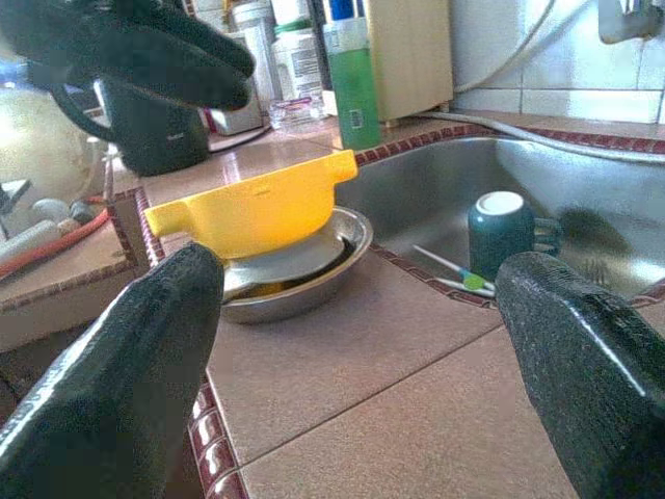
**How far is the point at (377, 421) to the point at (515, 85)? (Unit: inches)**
around 23.2 in

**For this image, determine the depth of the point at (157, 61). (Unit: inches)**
around 6.9 in

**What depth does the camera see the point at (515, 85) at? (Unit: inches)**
around 24.1 in

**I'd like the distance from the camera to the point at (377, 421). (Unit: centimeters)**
around 18.0 cm

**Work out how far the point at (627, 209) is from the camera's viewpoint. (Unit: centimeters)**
around 44.6 cm

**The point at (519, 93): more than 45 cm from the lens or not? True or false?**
true

